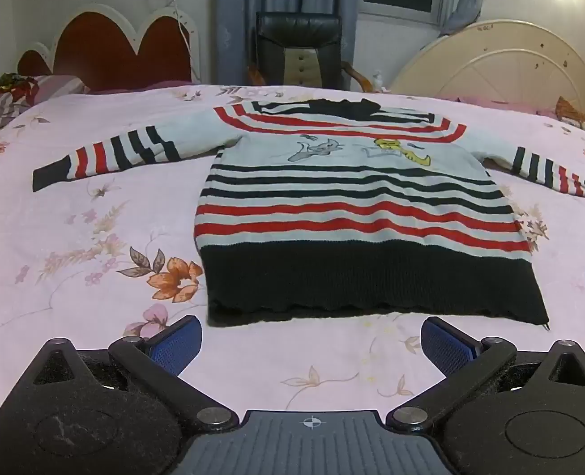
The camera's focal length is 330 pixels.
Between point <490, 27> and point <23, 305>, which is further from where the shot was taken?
Point <490, 27>.
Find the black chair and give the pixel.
<299, 48>
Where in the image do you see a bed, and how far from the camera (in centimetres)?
<66, 242>, 33.5 centimeters
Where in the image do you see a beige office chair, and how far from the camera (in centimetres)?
I can't spot any beige office chair.
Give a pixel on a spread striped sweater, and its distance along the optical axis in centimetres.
<357, 215>, 36.8 centimeters
